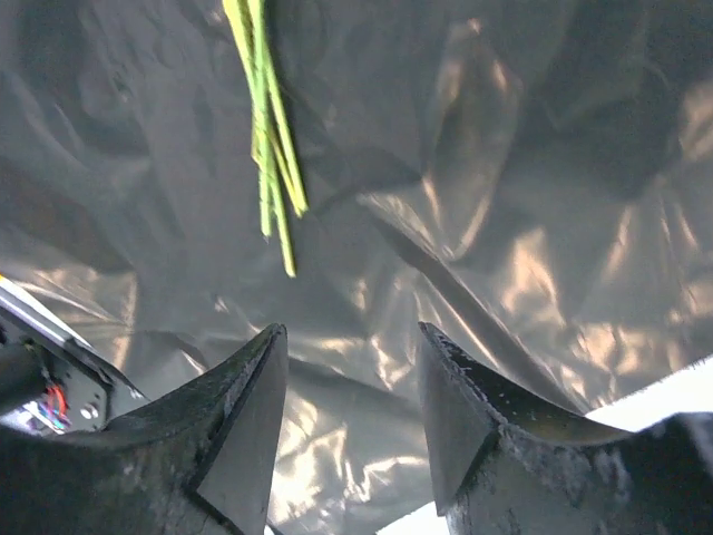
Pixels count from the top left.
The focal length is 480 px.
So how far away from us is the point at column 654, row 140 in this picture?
21.8 centimetres
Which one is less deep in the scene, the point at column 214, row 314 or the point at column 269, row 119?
the point at column 269, row 119
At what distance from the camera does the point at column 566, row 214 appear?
24.1 centimetres
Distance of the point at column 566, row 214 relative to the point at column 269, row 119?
17.8 centimetres
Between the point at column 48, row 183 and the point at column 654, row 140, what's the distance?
41.3 centimetres
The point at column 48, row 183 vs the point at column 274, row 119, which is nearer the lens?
the point at column 274, row 119
